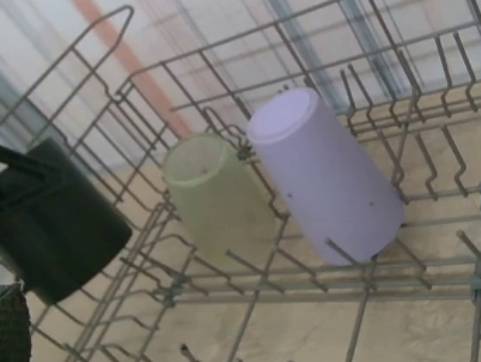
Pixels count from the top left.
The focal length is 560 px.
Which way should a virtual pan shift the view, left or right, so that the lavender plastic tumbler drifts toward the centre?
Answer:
Right.
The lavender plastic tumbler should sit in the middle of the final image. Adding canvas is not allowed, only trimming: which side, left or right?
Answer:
Left.
